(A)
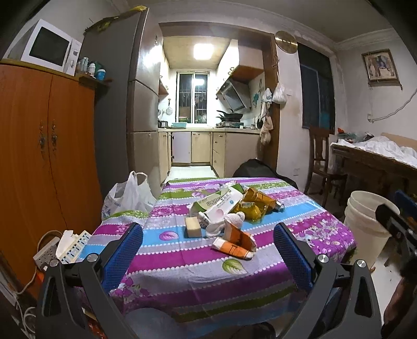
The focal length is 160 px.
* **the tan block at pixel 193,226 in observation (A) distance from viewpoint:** 351 mm
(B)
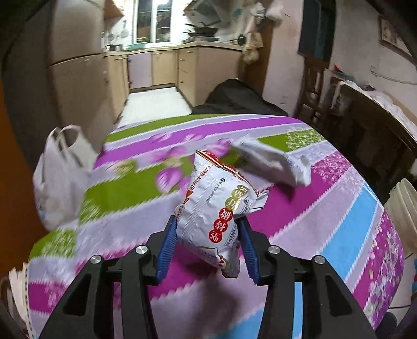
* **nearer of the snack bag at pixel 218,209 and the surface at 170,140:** the snack bag at pixel 218,209
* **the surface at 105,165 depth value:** 229 mm
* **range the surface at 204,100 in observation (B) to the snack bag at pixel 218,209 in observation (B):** 1577 mm
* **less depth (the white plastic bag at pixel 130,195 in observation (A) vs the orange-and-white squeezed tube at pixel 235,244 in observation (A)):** the orange-and-white squeezed tube
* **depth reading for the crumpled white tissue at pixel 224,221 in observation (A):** 355 mm
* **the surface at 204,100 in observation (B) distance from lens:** 1466 mm
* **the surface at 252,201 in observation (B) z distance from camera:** 108 mm
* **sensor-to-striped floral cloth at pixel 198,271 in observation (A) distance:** 252 mm
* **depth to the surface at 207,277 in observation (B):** 133 mm
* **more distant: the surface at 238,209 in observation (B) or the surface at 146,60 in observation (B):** the surface at 146,60 in observation (B)
